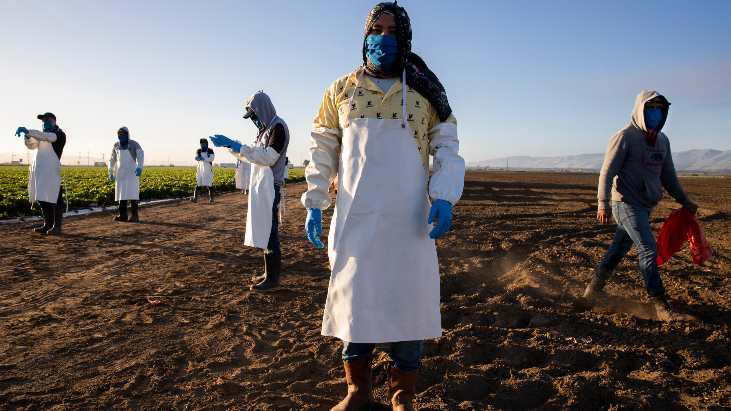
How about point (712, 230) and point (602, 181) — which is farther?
point (712, 230)

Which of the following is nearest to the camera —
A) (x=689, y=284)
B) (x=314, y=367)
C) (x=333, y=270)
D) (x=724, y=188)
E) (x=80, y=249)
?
(x=333, y=270)

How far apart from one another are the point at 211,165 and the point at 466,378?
12473 mm

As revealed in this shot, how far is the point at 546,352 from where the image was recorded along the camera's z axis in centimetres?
277

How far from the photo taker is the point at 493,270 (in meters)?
5.13

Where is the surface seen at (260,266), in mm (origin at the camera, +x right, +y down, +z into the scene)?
(-1443, 842, 5336)

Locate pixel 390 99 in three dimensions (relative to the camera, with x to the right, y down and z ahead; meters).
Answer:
(0.13, -0.54, 2.00)

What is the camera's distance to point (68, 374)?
2.43 meters

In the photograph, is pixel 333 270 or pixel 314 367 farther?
pixel 314 367

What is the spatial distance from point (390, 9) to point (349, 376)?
1943mm

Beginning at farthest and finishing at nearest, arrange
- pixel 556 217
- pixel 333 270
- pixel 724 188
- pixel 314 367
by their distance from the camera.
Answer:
pixel 724 188
pixel 556 217
pixel 314 367
pixel 333 270

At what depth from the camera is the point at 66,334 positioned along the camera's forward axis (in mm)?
3000

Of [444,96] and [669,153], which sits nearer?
[444,96]

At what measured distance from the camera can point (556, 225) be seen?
28.3ft

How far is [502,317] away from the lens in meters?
3.44

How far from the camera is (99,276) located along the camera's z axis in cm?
457

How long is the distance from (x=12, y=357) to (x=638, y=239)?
4.89 meters

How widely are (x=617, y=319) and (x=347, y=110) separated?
3135 mm

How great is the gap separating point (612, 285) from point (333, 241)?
389cm

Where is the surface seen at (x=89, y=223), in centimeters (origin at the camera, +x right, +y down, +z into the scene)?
(-591, 39, 830)

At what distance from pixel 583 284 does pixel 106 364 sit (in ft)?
15.1

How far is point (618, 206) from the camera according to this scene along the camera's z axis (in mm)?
3570

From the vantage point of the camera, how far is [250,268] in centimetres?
522
